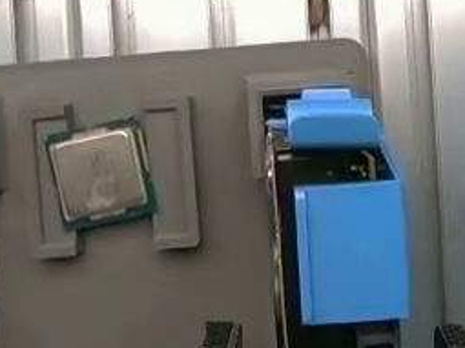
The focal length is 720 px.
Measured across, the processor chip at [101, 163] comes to 3.6 centimetres.
